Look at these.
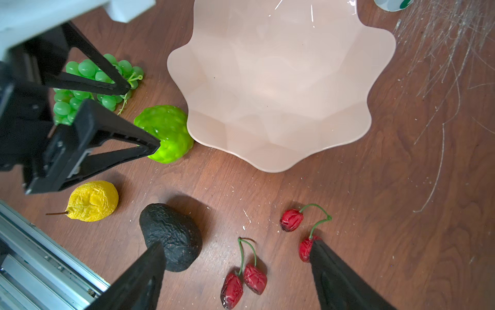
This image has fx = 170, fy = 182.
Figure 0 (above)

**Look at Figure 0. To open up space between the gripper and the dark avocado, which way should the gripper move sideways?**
right

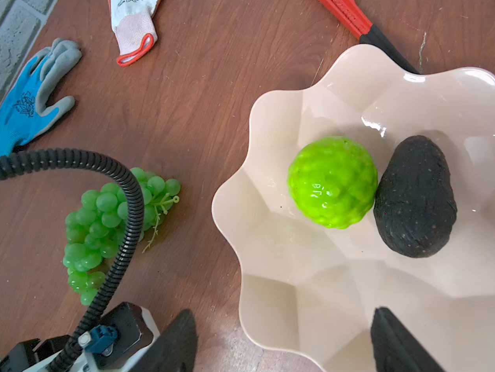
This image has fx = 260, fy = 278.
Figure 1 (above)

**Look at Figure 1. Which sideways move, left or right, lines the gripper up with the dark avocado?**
right

